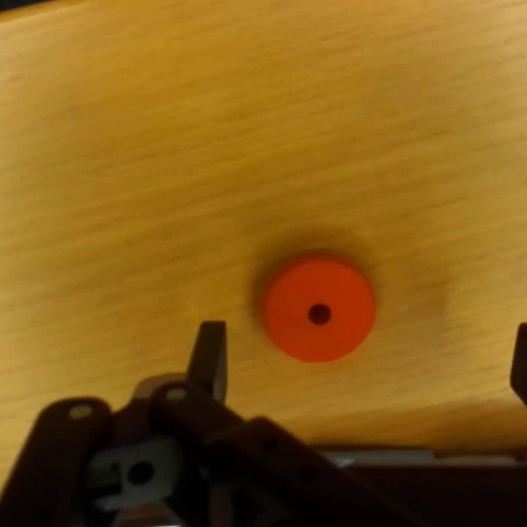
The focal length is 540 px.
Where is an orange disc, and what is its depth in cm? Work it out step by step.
Pixel: (318, 304)
Opposite edges: (279, 347), (357, 270)
Size in pixels = √((357 - 279)² + (347 - 270)²) = 110 px
True size ≈ 3.5 cm
Distance from the camera = focal length × true size / size in pixels = 540 × 3.5 / 110 = 17.2 cm
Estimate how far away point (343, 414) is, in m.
0.195
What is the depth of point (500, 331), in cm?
18.7
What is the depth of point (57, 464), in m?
0.092
